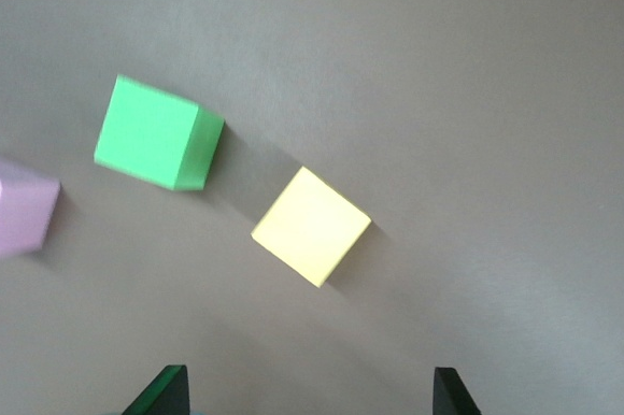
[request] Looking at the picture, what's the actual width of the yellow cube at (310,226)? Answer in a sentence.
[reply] The estimated width of the yellow cube at (310,226) is 6.2 centimeters.
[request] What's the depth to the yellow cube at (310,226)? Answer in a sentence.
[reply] Along the camera's viewing axis, the yellow cube at (310,226) is 29.4 centimeters out.
